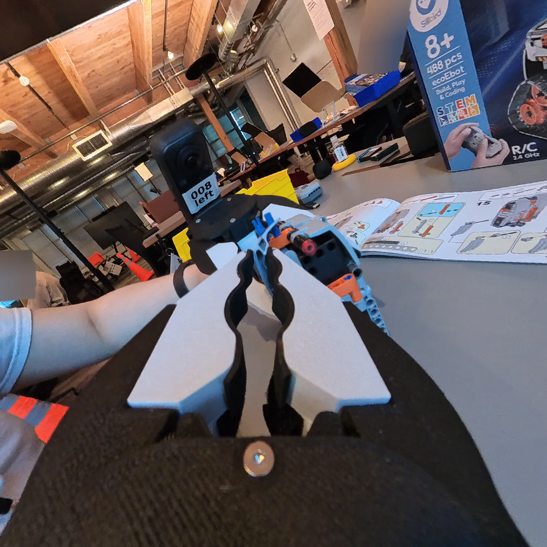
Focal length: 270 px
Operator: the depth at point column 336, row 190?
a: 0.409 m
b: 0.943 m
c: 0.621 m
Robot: c
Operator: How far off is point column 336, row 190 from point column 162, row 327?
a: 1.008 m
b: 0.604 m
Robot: b
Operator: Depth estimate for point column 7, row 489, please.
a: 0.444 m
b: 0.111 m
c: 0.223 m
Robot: c
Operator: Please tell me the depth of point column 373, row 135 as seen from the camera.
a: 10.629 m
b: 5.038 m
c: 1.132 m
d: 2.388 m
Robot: d
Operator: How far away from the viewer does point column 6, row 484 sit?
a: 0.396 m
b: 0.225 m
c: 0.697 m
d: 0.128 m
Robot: b
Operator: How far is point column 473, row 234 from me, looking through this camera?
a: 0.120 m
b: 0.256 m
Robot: b
